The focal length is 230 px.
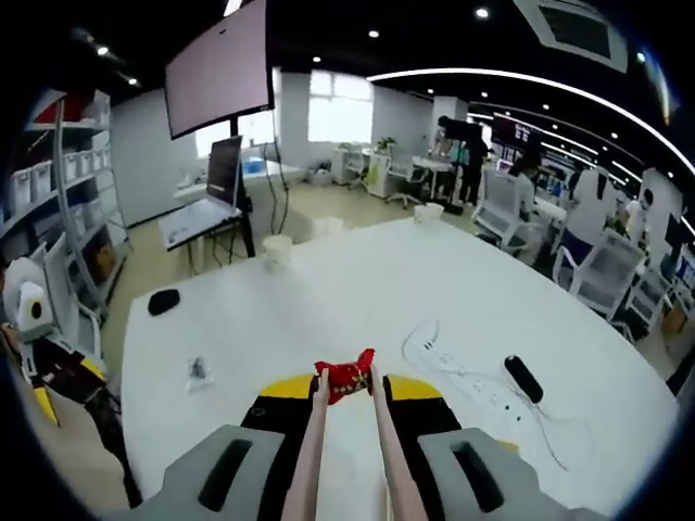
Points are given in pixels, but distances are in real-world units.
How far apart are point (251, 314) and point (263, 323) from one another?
0.042m

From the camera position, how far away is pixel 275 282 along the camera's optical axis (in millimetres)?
546

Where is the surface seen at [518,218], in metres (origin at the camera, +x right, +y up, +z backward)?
(1.311, 0.389, -1.428)

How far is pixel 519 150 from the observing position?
1746mm

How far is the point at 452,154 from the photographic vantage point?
3291 millimetres

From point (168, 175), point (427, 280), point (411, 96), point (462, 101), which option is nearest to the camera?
point (427, 280)

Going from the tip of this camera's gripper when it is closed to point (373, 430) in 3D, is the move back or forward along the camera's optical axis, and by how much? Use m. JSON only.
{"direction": "forward", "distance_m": 0.140}

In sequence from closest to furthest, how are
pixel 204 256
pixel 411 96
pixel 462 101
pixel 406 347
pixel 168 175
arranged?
pixel 406 347 → pixel 204 256 → pixel 168 175 → pixel 462 101 → pixel 411 96

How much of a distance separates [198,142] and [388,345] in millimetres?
4467

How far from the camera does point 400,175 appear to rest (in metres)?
3.347

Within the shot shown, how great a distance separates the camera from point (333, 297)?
0.511m

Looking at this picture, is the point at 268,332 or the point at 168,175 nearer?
the point at 268,332

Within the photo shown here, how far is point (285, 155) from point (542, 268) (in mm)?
4879

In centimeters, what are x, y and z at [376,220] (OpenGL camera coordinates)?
(34.0, 64.3, -306.8)

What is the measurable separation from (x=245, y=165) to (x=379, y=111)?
4350 mm

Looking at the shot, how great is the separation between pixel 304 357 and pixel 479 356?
1.083 feet

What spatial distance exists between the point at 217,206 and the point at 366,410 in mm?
780

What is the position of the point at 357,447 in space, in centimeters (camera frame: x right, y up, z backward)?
(0.9, -24.5, -24.4)

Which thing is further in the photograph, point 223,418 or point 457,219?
point 457,219

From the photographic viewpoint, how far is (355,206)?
3.532m

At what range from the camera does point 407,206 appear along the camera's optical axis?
3.639 m

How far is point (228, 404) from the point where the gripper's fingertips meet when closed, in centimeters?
29.7

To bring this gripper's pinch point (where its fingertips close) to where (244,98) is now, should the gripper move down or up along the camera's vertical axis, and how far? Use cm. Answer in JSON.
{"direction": "up", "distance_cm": 48.9}

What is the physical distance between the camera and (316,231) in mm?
2707

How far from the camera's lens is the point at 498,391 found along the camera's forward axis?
30.2cm

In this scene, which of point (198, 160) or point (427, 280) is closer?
point (427, 280)

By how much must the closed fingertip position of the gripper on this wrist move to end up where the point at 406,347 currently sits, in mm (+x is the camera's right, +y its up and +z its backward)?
(91, -92, -272)
